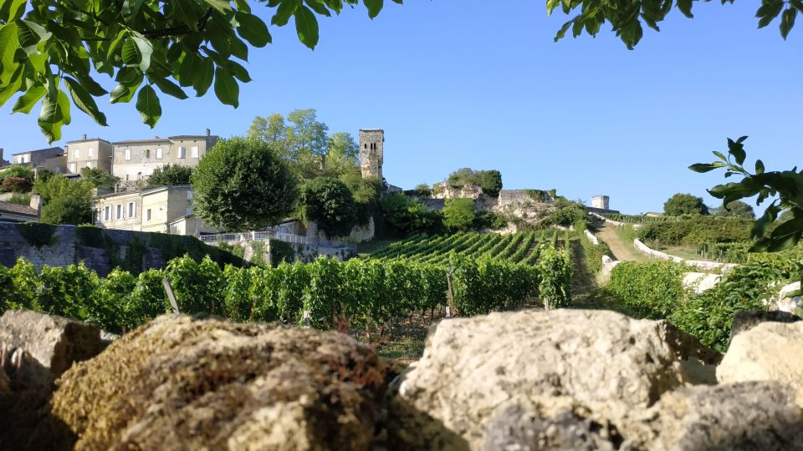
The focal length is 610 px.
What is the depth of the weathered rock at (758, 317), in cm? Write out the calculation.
Endpoints: (727, 342), (800, 317)
Actual span ≈ 32.6 cm
Apparent span = √((800 − 727)² + (342 − 317)²) = 77 px
Distance = focal length × actual span / apparent span = 610 × 32.6 / 77 = 258.3 cm
